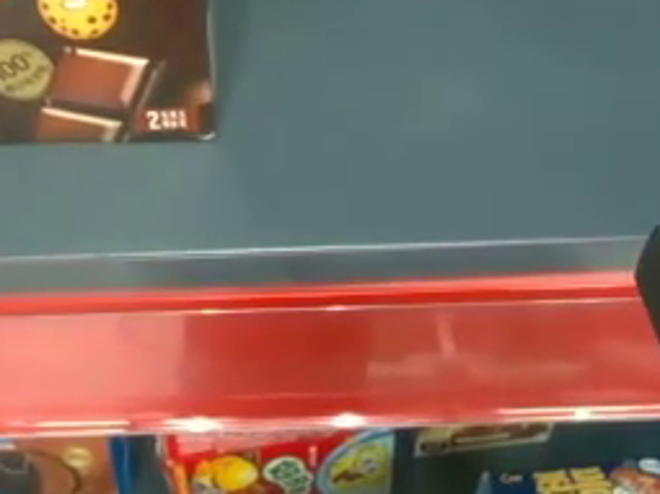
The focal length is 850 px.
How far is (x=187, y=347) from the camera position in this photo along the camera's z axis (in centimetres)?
20.5

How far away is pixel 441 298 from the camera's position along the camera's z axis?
20.6 centimetres

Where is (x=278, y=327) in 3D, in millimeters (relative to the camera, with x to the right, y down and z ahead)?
(-13, 20, 205)

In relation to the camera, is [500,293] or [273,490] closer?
[500,293]

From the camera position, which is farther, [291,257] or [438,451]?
[438,451]

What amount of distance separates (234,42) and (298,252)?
8.6cm

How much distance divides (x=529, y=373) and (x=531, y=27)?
113 mm

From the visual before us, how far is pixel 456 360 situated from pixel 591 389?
35mm

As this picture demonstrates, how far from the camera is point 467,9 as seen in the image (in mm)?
274

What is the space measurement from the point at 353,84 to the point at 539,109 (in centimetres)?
5.2

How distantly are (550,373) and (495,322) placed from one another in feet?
0.07

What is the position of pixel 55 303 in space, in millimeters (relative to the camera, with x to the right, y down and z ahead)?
(-66, 14, 198)

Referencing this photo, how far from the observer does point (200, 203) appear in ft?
0.70

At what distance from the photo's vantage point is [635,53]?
0.864ft

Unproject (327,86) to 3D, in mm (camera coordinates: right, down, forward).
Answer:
(-1, -46, 246)

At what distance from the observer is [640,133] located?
0.24 m

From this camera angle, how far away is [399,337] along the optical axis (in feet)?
0.69

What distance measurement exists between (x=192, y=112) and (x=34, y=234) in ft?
0.17

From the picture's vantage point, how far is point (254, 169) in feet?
0.73

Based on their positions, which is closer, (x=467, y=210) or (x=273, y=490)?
(x=467, y=210)

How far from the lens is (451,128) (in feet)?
0.78
